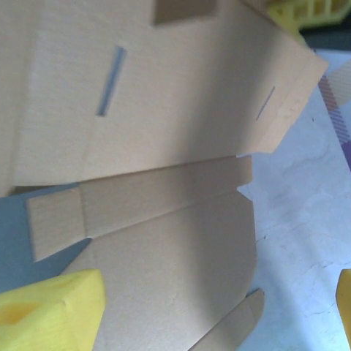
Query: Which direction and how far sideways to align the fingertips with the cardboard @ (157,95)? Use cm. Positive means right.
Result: -4.0
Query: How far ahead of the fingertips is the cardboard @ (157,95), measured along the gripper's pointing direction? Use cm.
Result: 12.3
